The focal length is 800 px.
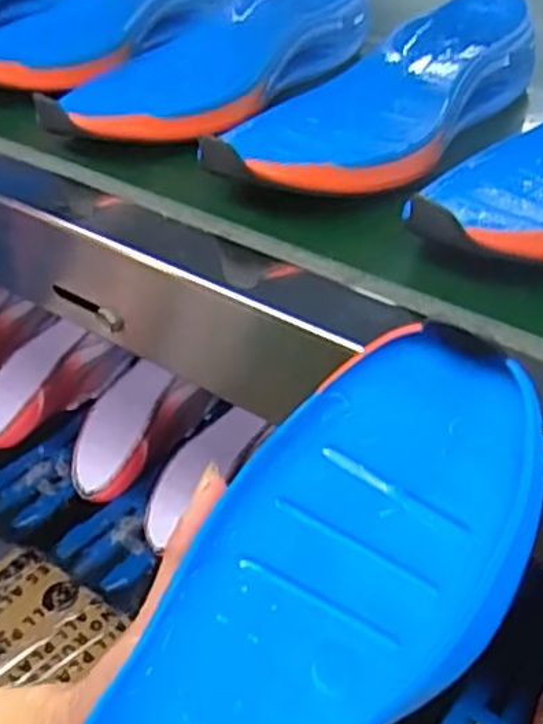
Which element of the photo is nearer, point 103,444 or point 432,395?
point 432,395

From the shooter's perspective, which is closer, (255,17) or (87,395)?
(255,17)

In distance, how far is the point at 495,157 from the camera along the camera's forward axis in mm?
440

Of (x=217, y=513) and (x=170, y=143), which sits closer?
(x=217, y=513)

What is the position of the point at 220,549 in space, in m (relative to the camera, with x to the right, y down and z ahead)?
(-0.018, 0.066, 0.279)

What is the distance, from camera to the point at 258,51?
589 mm

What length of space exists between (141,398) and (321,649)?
2.163 feet

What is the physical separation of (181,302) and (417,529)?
25.0cm

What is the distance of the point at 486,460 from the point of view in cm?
24.5

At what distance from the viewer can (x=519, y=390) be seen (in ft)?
0.788

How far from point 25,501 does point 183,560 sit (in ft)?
2.098

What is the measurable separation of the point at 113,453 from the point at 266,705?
0.639 m

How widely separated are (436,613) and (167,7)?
1.852ft

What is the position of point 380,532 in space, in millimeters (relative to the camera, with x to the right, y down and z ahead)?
(36, 56, 258)

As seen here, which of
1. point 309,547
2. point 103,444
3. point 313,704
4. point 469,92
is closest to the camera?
point 313,704

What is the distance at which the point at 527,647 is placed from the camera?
2.118 feet

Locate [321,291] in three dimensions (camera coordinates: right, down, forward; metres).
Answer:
(0.029, -0.038, 0.460)

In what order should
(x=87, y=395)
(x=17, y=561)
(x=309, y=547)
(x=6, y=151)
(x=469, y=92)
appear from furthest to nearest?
(x=87, y=395) > (x=17, y=561) > (x=6, y=151) > (x=469, y=92) > (x=309, y=547)

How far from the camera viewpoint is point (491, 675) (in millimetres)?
650

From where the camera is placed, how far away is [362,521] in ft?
0.861

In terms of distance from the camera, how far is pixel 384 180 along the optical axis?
447 millimetres

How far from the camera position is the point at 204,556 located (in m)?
0.279

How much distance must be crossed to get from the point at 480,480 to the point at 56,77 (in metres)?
0.458
